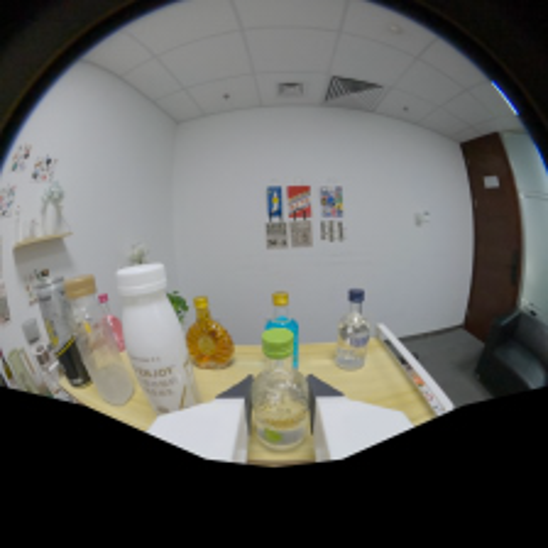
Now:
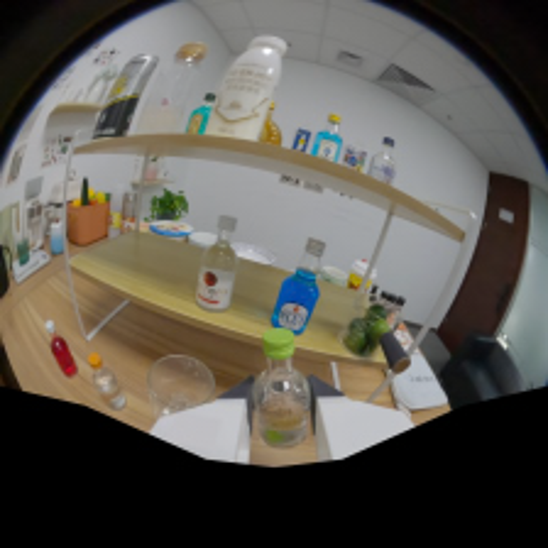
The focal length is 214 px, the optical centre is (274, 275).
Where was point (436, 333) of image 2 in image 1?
[464, 329]
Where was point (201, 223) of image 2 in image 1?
hidden
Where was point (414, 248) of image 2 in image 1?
[418, 260]
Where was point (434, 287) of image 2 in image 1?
[448, 287]
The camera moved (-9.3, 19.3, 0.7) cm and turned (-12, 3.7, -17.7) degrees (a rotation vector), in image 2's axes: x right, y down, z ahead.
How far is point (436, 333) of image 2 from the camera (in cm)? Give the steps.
In image 1: (464, 329)
Lens distortion: too large to triangulate
Estimated depth ≈ 225.0 cm
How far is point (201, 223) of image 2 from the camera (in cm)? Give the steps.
In image 1: hidden, so can't triangulate
Estimated depth ≈ 198.9 cm
